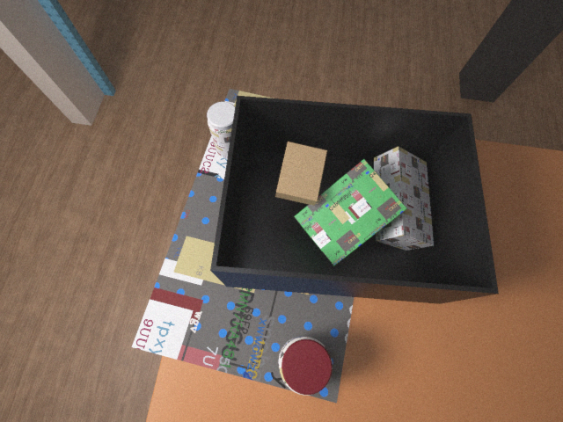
[request] From the camera, how far is the box at (350, 212) in cm?
[reply] Roughly 54.2 cm.
[request] How far away from the viewer does the jar at (305, 365) sit in cm?
[reply] Roughly 48.0 cm.
[request] How far is the spot at pixel (309, 291) from me, looking through this camera in cm?
[reply] Roughly 58.4 cm.
[request] The spot at pixel (256, 183) and the spot at pixel (123, 303): which of them is farther from the lens?
[reply] The spot at pixel (123, 303).
